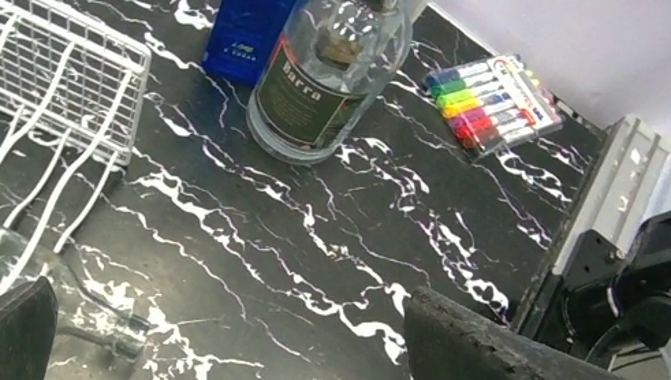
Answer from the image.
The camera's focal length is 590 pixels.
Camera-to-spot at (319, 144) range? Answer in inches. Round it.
Around 20 inches.
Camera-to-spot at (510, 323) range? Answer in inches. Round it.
Around 22 inches.
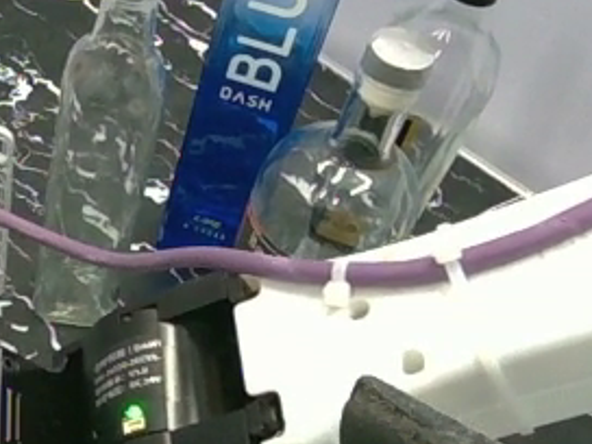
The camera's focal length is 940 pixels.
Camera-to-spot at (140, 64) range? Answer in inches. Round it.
Around 19 inches.
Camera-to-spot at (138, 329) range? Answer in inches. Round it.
Around 12 inches.
